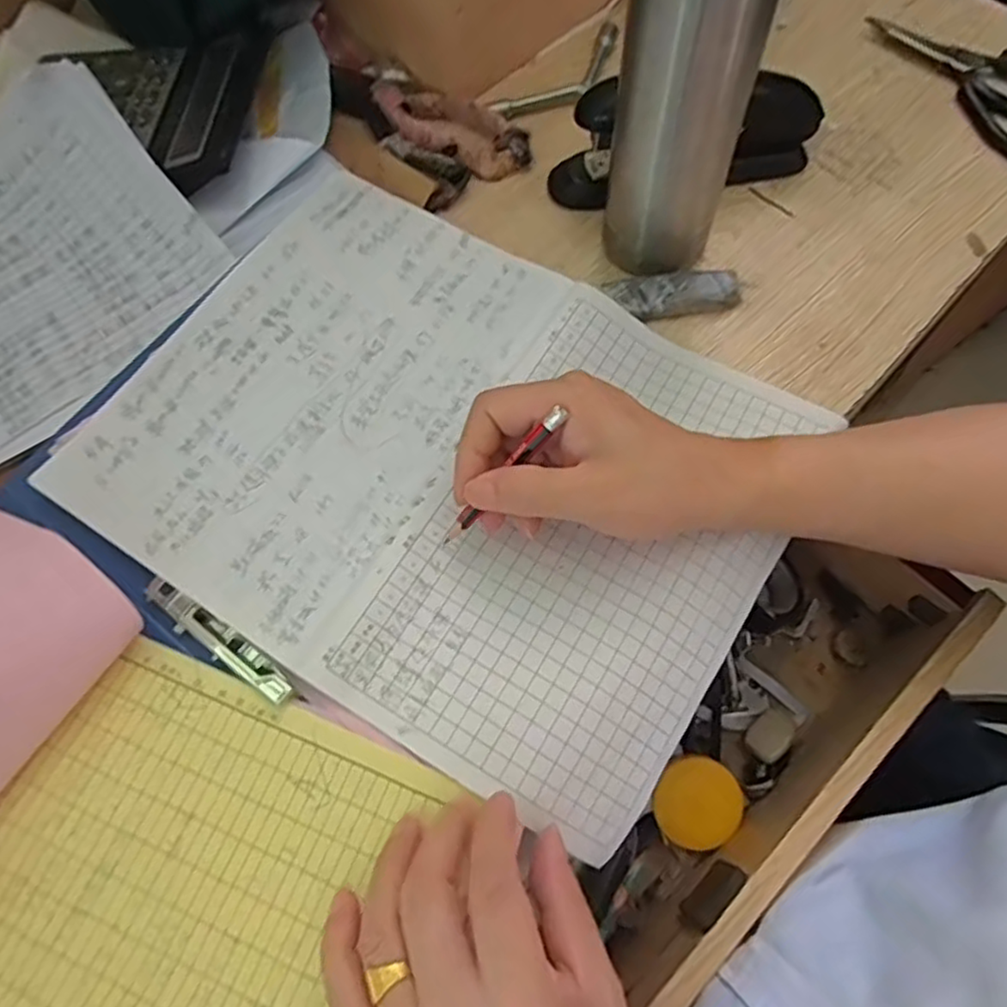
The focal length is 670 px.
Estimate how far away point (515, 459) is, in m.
0.300
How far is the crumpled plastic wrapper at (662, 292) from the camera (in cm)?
39.3
